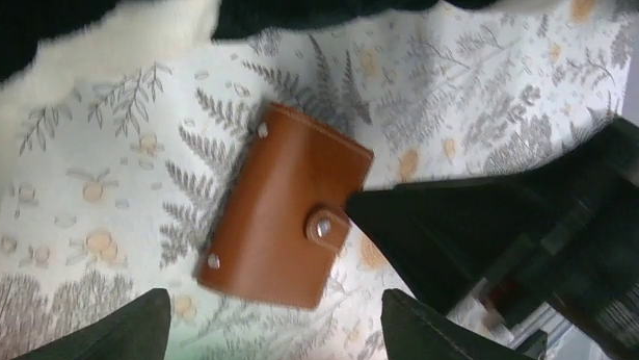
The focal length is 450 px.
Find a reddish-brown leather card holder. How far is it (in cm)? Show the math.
Position in the image: (283, 227)
Opposite edges: (252, 300), (327, 126)
Apparent span = √((327 - 252)² + (300 - 126)²) = 189 px
True span ≈ 10.2 cm
Distance from the camera = focal length · true span / apparent span = 450 · 10.2 / 189 = 24.3 cm
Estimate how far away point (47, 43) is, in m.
0.103
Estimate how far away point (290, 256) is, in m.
0.253
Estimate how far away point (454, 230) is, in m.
0.200
